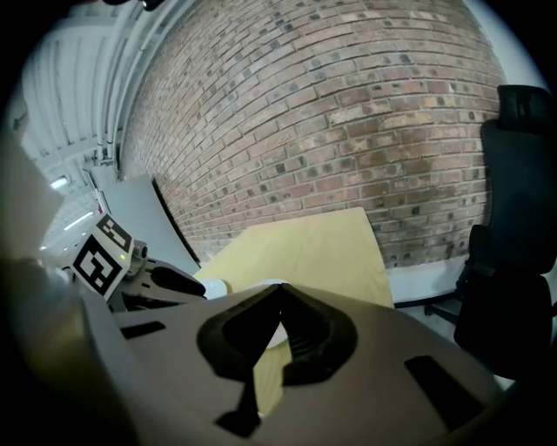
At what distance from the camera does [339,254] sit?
0.989 feet

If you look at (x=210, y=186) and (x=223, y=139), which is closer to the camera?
(x=223, y=139)

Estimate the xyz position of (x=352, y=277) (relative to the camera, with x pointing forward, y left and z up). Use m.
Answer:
(0.229, -0.143, -0.116)

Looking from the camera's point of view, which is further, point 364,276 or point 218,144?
point 218,144

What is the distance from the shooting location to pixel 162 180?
3.346 ft

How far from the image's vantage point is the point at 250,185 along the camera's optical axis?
65.9 centimetres

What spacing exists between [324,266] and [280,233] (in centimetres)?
28.1

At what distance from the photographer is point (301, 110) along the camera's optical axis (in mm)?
413

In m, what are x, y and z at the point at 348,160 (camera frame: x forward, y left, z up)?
(0.440, -0.261, 0.222)

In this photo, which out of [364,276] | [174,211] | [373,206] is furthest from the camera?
[174,211]

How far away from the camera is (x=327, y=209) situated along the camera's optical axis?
22.14 inches

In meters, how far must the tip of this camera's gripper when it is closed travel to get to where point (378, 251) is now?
0.278

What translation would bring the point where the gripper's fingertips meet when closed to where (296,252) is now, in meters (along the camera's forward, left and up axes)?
(0.275, -0.056, -0.045)

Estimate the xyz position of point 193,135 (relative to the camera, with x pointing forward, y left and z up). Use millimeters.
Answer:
(643, 531, 517)

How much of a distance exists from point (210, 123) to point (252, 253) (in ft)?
2.335

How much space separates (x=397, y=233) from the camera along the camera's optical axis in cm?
47.4

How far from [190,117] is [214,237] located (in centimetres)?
89.0

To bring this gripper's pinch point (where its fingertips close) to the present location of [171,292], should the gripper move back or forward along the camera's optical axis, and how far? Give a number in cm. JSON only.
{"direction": "forward", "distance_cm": 3.2}

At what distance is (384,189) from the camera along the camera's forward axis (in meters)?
0.429

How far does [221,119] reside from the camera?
1.768 feet

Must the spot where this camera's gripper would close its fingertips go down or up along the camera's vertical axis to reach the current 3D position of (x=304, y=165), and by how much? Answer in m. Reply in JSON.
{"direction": "up", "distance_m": 0.273}

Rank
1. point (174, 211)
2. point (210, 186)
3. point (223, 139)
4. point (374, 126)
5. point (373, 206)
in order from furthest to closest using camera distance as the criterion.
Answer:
point (174, 211) > point (210, 186) > point (223, 139) > point (373, 206) > point (374, 126)

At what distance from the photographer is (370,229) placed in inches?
13.24

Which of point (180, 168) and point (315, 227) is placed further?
point (180, 168)

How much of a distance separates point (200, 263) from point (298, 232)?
148.9 centimetres

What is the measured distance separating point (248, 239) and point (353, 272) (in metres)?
0.467

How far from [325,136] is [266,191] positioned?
0.361 metres
